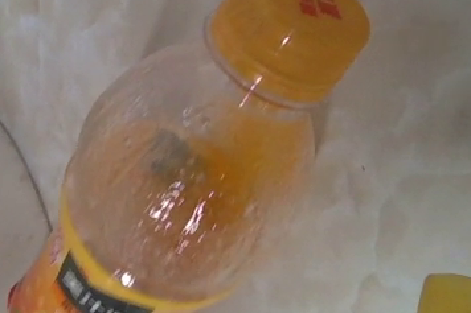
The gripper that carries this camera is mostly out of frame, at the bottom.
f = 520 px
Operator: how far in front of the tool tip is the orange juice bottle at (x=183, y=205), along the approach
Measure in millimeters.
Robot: I'd say 37 millimeters.
